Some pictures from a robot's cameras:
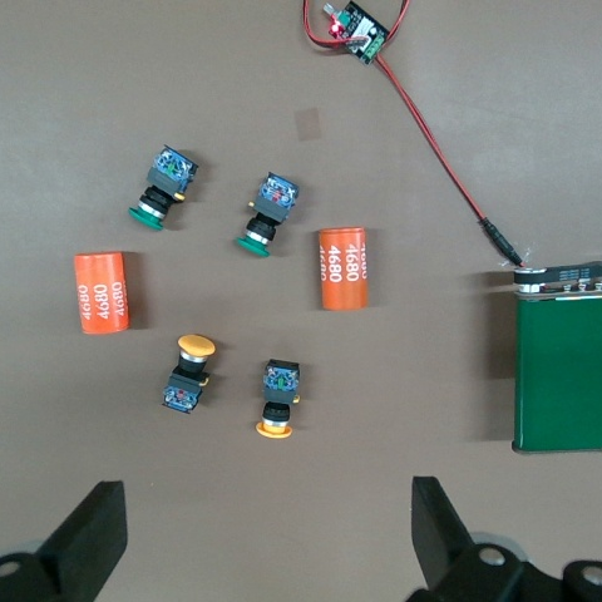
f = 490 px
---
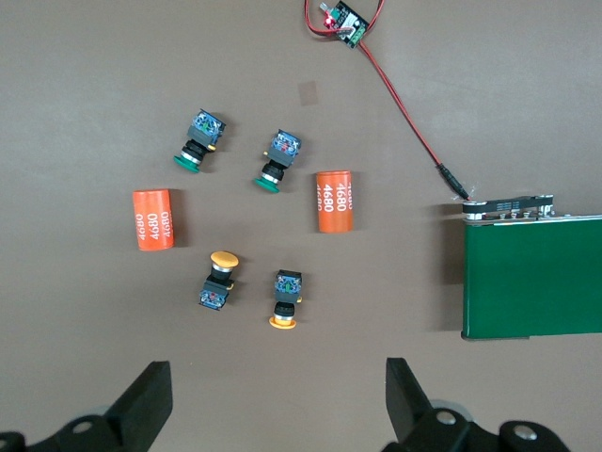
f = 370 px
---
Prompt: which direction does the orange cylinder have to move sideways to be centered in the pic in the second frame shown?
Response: right

